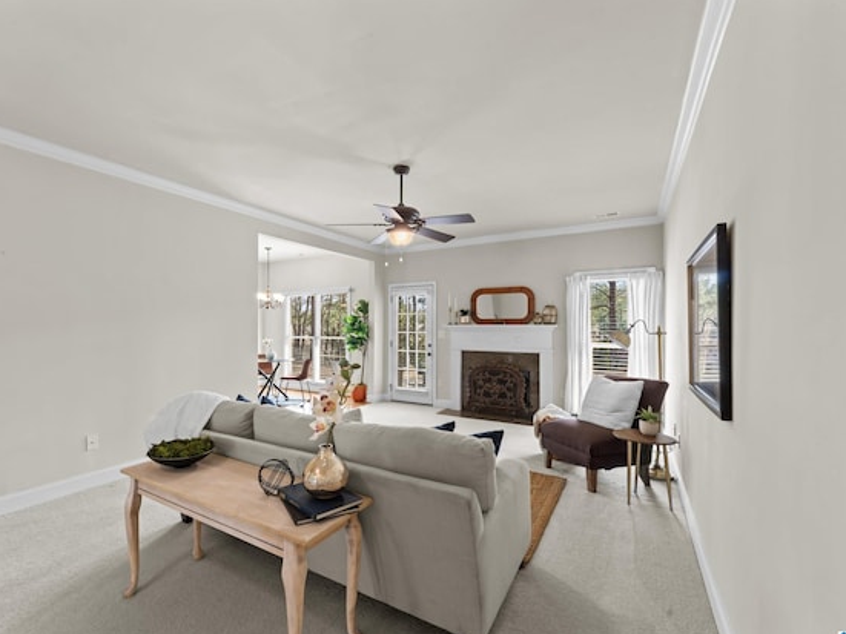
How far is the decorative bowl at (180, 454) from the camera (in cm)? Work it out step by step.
Edges: (146, 455), (214, 446)
Physical size ≈ 34.4 cm
Apparent size = √((214 − 146)² + (455 − 446)²) = 69 px
Focal length ≈ 410 px
Distance from the camera = focal length × physical size ÷ apparent size = 410 × 34.4 ÷ 69 = 204.4 cm
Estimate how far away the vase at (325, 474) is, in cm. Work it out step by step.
Edges: (325, 443), (325, 498)
Physical size ≈ 22.0 cm
Apparent size = 498 − 443 = 55 px
Distance from the camera = focal length × physical size ÷ apparent size = 410 × 22.0 ÷ 55 = 164.0 cm
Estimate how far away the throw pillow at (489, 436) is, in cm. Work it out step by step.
Edges: (471, 434), (504, 434)
Physical size ≈ 16.6 cm
Apparent size = 504 − 471 = 33 px
Distance from the camera = focal length × physical size ÷ apparent size = 410 × 16.6 ÷ 33 = 206.2 cm
